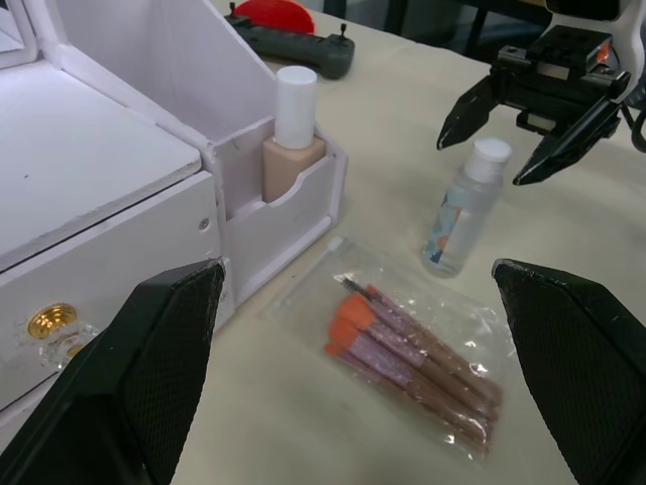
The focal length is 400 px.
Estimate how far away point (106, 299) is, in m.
0.15
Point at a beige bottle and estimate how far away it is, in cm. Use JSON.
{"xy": [295, 149], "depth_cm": 25.4}
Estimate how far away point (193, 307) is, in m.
0.08
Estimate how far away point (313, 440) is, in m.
0.20
